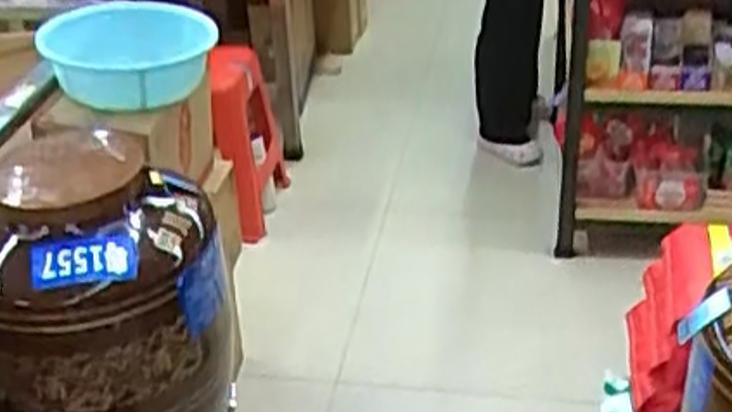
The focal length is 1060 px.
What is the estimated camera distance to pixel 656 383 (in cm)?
200.5

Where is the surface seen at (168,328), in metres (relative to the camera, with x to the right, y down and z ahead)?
(-0.292, 0.181, 1.569)

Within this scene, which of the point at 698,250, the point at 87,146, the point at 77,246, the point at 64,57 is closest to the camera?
the point at 77,246

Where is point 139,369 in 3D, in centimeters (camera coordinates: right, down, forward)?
(-33.2, 24.0, 154.9)

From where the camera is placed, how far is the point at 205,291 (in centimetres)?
169.0

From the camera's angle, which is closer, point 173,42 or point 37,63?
point 37,63

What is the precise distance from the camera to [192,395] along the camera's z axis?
1629mm

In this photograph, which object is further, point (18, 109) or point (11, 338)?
point (18, 109)

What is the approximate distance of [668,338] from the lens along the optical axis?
6.332ft

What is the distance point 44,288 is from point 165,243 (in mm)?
220

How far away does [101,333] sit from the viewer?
5.023ft

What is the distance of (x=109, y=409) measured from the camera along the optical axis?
1.55m

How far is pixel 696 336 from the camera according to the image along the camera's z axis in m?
1.59

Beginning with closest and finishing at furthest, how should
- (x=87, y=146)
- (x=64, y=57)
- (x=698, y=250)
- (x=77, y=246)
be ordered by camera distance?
1. (x=77, y=246)
2. (x=87, y=146)
3. (x=64, y=57)
4. (x=698, y=250)

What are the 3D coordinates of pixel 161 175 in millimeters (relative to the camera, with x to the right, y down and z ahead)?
(-318, -47, 1658)

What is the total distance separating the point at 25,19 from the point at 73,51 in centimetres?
63.5

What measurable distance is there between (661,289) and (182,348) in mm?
1198

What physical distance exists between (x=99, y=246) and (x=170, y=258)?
0.723 ft

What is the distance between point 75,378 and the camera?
1542 mm

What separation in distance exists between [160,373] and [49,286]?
0.20 meters

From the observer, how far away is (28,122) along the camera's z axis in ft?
5.68

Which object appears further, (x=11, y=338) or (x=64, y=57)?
(x=64, y=57)
